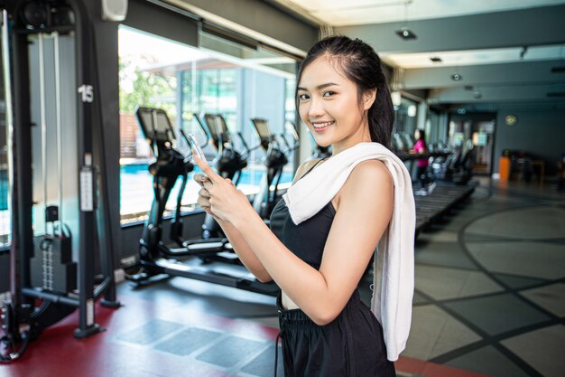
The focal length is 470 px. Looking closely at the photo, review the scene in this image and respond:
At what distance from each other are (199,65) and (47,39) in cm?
273

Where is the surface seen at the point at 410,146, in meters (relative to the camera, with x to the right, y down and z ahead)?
(2.96, -0.98, 10.91)

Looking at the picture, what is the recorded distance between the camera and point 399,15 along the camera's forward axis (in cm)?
760

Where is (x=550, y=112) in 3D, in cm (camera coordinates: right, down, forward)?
(1066, -302, 1875)

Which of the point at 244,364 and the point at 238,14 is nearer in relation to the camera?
the point at 244,364

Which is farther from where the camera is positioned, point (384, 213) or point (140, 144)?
point (140, 144)

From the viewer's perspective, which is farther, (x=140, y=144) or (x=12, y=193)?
(x=140, y=144)

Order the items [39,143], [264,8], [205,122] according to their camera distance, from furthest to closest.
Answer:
1. [264,8]
2. [205,122]
3. [39,143]

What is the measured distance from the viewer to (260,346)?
3.17 m

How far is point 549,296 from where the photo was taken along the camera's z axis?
437 cm

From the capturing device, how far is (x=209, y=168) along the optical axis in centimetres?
95

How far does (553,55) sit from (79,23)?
10.8 meters

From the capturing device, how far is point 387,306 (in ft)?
3.56

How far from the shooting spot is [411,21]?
310 inches

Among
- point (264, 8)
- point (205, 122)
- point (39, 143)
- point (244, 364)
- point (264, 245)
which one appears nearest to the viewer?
point (264, 245)

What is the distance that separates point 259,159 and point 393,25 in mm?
3431

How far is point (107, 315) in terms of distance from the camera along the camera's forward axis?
365 cm

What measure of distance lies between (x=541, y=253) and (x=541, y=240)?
91 centimetres

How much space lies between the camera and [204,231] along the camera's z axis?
556 cm

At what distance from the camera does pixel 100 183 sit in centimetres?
384

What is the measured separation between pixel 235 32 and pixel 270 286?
155 inches

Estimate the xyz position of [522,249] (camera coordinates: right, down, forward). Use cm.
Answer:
(319, 81, 627)

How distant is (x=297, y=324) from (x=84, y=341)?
2.58 m
